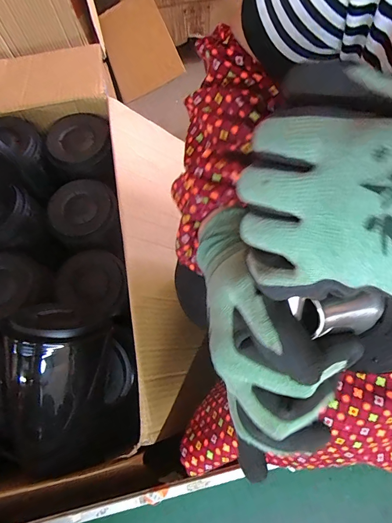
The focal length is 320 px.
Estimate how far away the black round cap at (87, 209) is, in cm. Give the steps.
Endpoints: (47, 213), (117, 213)
Actual span ~ 12.1 cm
Span in the image = 117 - 47 = 70 px
Distance from the camera = focal length * actual span / span in the image = 320 * 12.1 / 70 = 55.3 cm
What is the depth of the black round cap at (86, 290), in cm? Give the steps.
Endpoints: (93, 249), (93, 321)
Actual span ~ 11.9 cm
Span in the image = 321 - 249 = 72 px
Distance from the camera = focal length * actual span / span in the image = 320 * 11.9 / 72 = 52.9 cm
